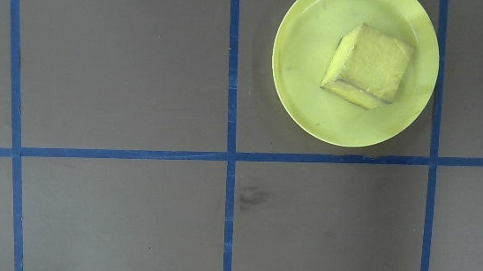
| grip width for the block at pixel column 368, row 66 | 78 mm. |
| Euclidean distance the yellow plate at pixel column 328, row 11 to the block at pixel column 368, row 66 | 96 mm. |
